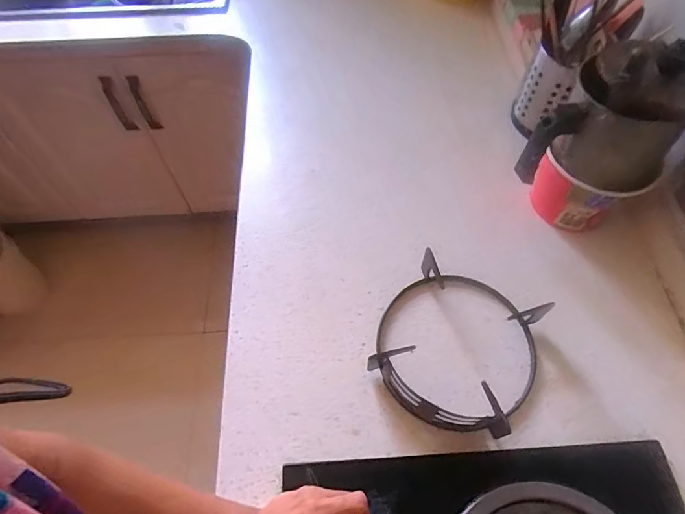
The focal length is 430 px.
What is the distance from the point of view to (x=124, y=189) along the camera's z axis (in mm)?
1277

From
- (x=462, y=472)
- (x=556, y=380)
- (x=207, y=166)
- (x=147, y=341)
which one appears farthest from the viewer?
(x=147, y=341)

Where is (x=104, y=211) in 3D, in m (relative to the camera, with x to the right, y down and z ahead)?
(-0.743, -0.140, 1.328)

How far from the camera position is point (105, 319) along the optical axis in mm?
1407

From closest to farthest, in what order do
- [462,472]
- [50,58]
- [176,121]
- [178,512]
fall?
1. [178,512]
2. [462,472]
3. [50,58]
4. [176,121]

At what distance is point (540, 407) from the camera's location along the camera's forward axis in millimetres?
497

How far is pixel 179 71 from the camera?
0.97 m

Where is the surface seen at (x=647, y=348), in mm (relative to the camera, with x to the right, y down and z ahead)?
(390, 117, 546)

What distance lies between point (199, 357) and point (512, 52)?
1304mm

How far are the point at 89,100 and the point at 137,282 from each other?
0.62 metres

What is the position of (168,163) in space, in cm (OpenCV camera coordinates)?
(-50.0, -26.9, 122.3)

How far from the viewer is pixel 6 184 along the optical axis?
1.21m

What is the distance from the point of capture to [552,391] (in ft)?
1.67

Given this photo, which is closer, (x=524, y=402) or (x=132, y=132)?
(x=524, y=402)

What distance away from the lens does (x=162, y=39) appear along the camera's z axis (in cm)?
87.8

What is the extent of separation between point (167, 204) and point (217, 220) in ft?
0.52

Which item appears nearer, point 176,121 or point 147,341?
point 176,121

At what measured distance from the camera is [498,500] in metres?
0.44

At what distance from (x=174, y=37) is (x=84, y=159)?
50.9cm

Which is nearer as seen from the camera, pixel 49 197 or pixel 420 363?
pixel 420 363

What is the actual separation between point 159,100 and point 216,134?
0.522ft

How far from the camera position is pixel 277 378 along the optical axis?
525 mm

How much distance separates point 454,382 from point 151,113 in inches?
37.87
